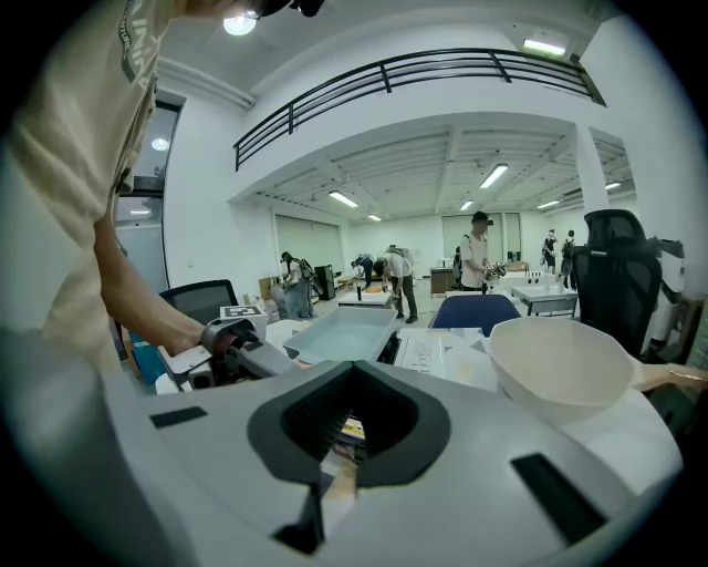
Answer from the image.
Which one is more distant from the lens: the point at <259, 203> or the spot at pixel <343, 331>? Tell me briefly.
The point at <259, 203>, I'd say.
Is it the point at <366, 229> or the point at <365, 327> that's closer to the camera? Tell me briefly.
The point at <365, 327>, I think.
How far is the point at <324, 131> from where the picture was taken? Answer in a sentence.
The depth is 1.63 m.
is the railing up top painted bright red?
no, it's black.
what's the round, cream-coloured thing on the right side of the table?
it looks like a large, wide bowl.
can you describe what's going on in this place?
it's a big white room with an upper level behind a black railing, where several people are standing or leaning over tables. up close there's a gripper over a table, with someone's arm on the left holding a similar-looking device. there are also some chairs and ceiling lights around the room.
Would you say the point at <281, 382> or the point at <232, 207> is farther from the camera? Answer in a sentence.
The farther one is the point at <232, 207>.
